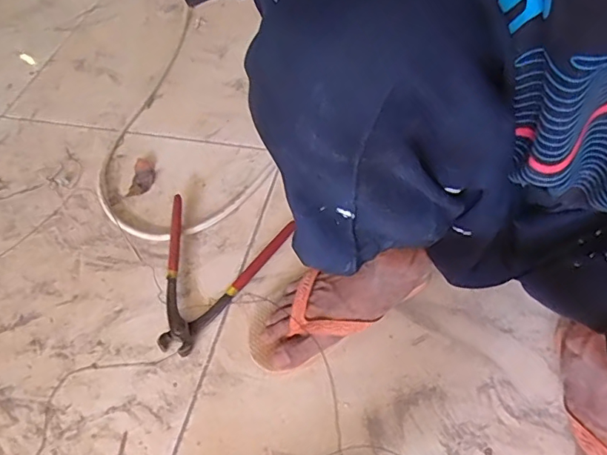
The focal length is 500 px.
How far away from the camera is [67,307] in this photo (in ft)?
1.955

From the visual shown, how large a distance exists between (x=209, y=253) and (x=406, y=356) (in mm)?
270

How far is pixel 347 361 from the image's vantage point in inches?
21.54

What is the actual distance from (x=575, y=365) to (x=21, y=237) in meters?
0.649

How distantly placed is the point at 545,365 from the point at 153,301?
17.39 inches

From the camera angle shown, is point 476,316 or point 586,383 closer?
point 586,383

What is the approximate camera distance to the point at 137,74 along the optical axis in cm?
85.7

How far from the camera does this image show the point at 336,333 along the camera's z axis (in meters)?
0.525

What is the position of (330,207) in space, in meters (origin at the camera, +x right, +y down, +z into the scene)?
(0.016, -0.012, 0.313)

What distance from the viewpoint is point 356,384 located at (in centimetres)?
53.4

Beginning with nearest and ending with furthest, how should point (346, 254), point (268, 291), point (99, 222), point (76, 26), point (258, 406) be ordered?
point (346, 254)
point (258, 406)
point (268, 291)
point (99, 222)
point (76, 26)

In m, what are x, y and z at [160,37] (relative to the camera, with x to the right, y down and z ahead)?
(-0.268, -0.355, 0.935)

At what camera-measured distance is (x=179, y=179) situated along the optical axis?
71.1 centimetres

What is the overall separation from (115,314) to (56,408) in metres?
0.116

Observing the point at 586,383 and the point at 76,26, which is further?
the point at 76,26

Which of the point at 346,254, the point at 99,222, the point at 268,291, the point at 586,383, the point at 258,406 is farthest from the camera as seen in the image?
the point at 99,222

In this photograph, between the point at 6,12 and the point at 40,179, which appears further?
the point at 6,12

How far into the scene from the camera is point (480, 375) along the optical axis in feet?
1.754

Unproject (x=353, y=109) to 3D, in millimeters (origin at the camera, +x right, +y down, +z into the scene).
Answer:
(21, -49, 210)

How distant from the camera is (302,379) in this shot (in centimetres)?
53.9

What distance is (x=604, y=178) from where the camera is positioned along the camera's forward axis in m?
0.291

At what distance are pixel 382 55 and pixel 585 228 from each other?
0.828ft

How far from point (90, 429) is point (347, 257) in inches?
13.87
